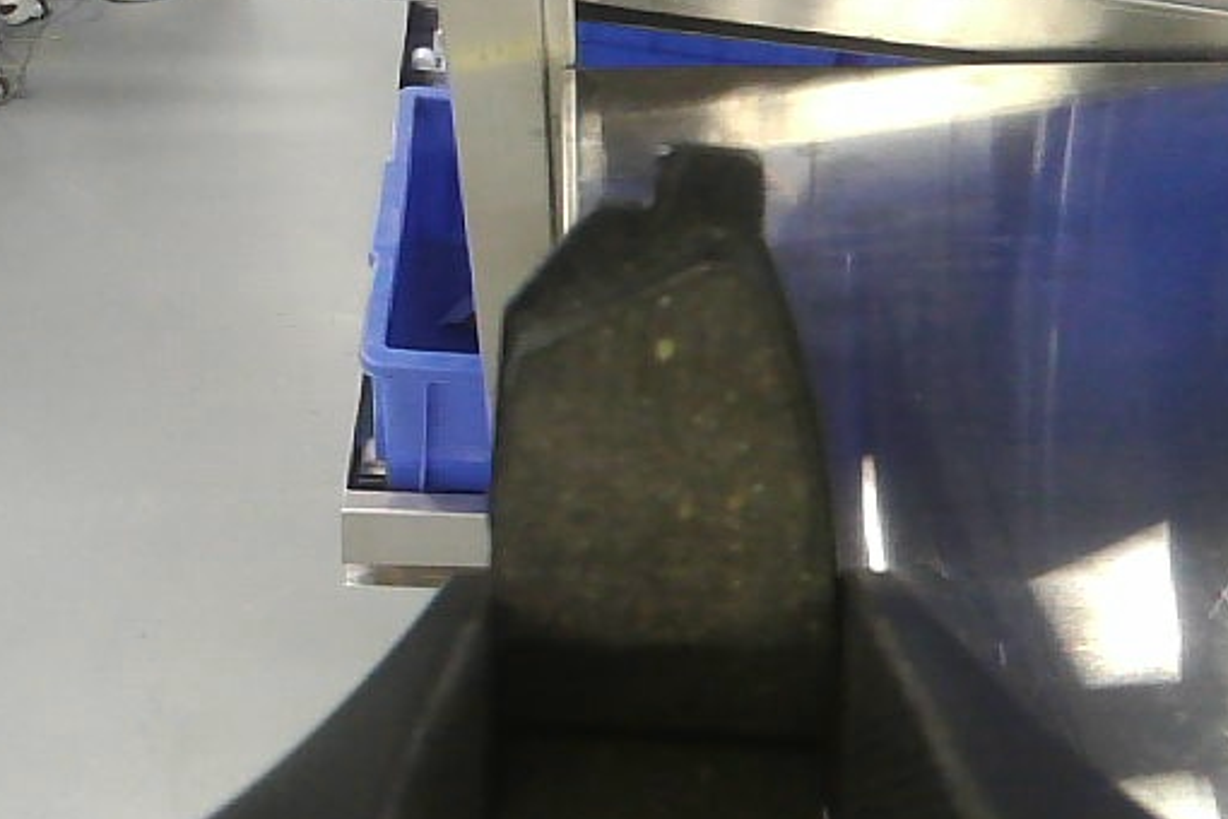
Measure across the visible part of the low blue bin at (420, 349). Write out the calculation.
True size ~ 32.1 cm
Endpoints: (394, 133), (437, 489)
Size in the image = sqrt((437 - 394)**2 + (489 - 133)**2) = 359 px
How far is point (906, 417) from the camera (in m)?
0.434
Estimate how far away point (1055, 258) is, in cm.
50.9
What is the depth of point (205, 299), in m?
1.649
